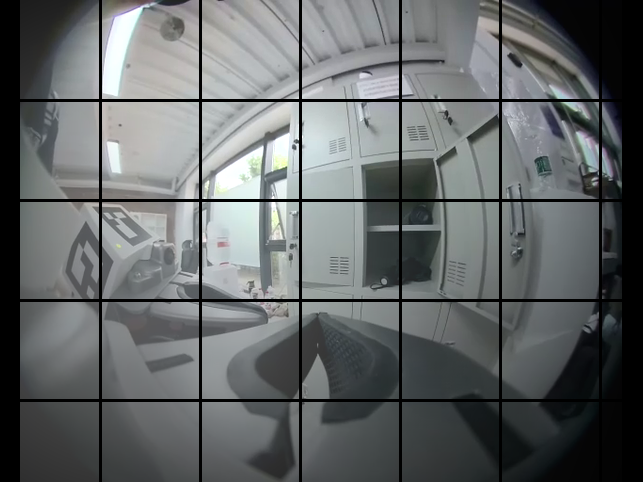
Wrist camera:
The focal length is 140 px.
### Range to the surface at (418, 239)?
About 70.0 cm

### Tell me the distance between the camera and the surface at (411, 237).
About 71.9 cm

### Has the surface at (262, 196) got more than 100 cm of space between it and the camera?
Yes

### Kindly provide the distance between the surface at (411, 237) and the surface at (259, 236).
About 148.0 cm

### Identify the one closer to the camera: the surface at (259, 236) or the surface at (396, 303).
The surface at (396, 303)

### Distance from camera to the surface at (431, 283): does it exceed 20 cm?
Yes

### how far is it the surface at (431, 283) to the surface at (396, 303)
About 16.9 cm

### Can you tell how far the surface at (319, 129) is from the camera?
About 51.1 cm

